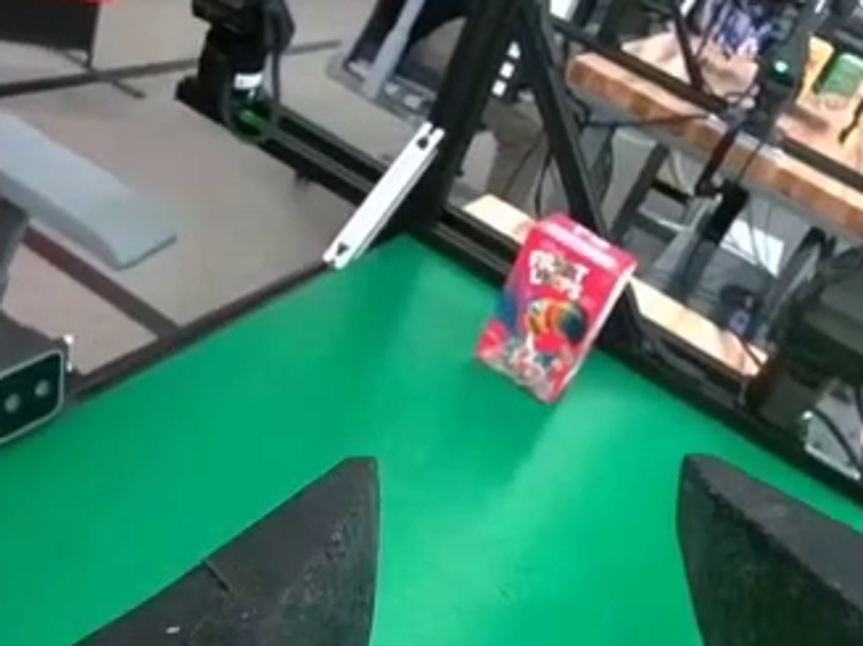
Question: Tell me the actual length of the box at 568,278.
A: 5.8 cm B: 8.5 cm C: 12.6 cm D: 18.5 cm
Answer: C

Question: camera to the box at 568,278 distance pls
A: 29.9 cm B: 61.7 cm
Answer: B

Question: The box at 568,278 width?
A: 15.4 cm B: 7.5 cm
Answer: B

